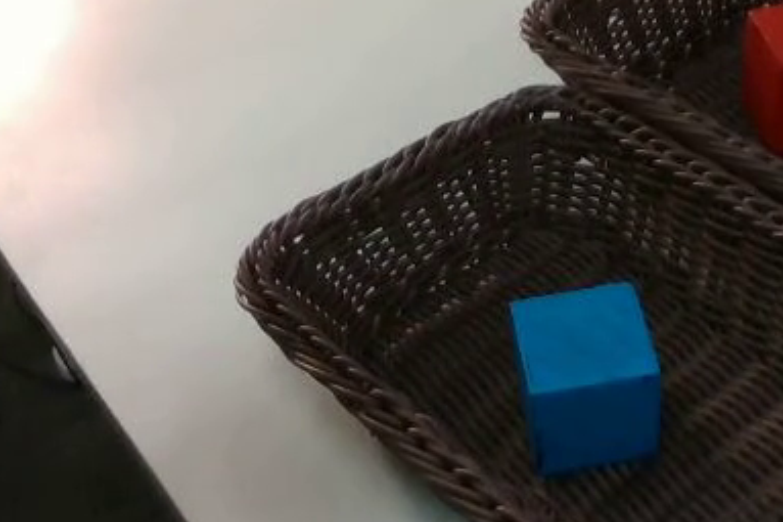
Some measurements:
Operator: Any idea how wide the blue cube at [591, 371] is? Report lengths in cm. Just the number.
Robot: 5.0
